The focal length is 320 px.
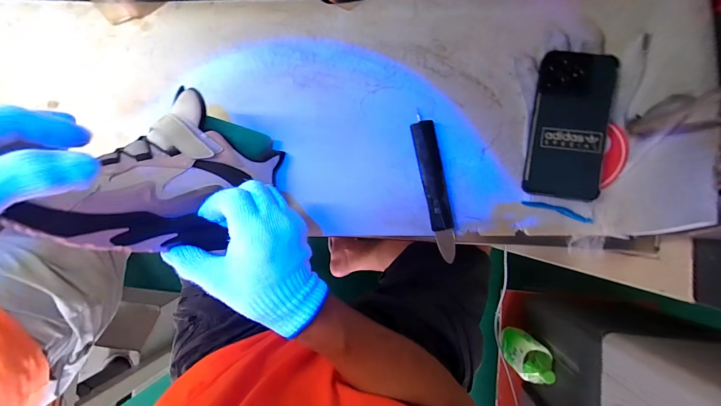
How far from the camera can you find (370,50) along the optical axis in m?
0.39

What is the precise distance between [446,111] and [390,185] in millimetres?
113

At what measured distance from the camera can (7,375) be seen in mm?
546

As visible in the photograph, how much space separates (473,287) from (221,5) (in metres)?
0.57

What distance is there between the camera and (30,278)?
585mm

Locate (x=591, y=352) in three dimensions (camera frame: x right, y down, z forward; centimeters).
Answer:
(46.5, 30.0, 64.3)

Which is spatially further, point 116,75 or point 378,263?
point 378,263

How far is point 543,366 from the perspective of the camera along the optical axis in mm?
791

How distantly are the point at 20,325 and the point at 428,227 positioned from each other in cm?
73.4

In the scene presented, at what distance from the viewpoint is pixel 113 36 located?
42.0cm

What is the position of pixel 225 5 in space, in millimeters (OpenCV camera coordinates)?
(-172, -252, 407)

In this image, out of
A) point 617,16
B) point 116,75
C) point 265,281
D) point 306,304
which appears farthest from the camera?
point 116,75

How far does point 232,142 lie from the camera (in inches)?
13.67

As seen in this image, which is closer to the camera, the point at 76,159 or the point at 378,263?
the point at 76,159

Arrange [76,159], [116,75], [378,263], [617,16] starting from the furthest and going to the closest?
1. [378,263]
2. [116,75]
3. [617,16]
4. [76,159]

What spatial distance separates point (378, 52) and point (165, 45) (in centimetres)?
27.8

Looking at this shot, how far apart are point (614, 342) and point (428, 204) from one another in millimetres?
474

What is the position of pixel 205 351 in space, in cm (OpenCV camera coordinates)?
(-23.8, 22.9, 49.2)

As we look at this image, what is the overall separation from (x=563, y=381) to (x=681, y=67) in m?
0.73

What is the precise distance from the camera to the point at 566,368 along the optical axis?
0.74 meters

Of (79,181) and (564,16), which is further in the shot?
(564,16)

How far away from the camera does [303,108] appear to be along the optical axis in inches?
15.78

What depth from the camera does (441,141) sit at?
15.39 inches
